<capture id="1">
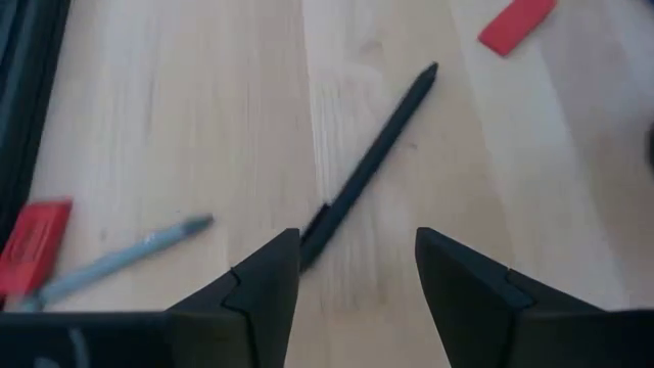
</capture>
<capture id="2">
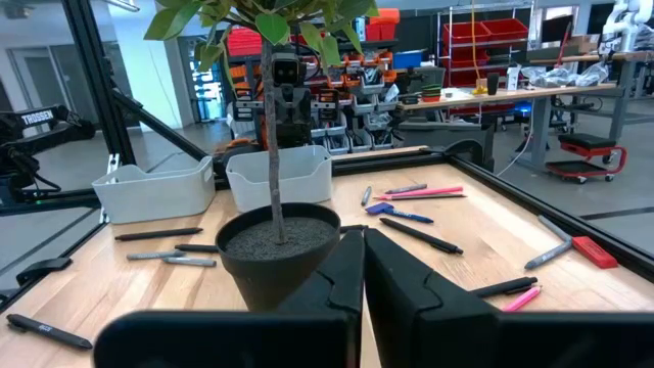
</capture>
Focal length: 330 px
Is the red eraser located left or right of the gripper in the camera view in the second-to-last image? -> Left.
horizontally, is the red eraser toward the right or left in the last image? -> Right.
